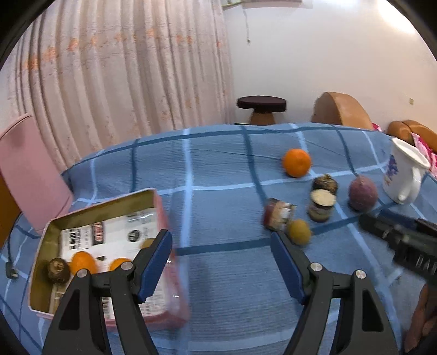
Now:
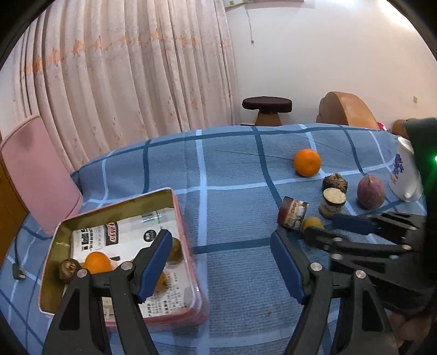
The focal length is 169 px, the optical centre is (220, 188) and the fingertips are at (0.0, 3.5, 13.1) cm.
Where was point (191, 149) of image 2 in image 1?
[178, 148]
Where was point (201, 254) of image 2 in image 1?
[183, 256]
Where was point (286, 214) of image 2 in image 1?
[270, 217]
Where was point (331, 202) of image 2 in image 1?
[319, 204]
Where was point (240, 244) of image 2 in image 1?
[224, 247]
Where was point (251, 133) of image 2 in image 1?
[240, 132]
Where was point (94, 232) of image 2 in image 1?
[81, 232]
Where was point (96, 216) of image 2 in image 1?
[85, 215]
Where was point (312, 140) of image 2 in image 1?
[303, 140]
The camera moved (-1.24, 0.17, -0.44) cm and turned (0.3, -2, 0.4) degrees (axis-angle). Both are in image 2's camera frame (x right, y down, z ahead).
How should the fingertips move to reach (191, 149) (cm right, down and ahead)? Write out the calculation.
Same point in image 1: (178, 148)
Lens distortion: small
Corrected for the turn = (178, 148) rotated by (-0.3, 2, -0.4) degrees = (184, 150)
Parallax in x = 184 - 191 = -7 px, too small to triangulate
Estimated depth ~ 28.8 cm
Right of the camera ~ -5.1 cm
Down from the camera ~ -6.8 cm
Offset = (right, down, depth) - fingertips = (-5.1, -6.8, 28.8) - (0.0, 3.5, 13.1) = (-5.1, -10.3, 15.7) cm
Between the fingers? no
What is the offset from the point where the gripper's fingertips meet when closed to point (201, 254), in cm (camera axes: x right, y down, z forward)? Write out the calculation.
Same point in image 1: (183, 256)
Lens distortion: too large to triangulate
Estimated depth ~ 17.5 cm
Right of the camera ~ -2.1 cm
Down from the camera ~ 7.3 cm
Offset = (right, down, depth) - fingertips = (-2.1, 7.3, 17.5) - (0.0, 3.5, 13.1) = (-2.1, 3.8, 4.4) cm
Between the fingers? no
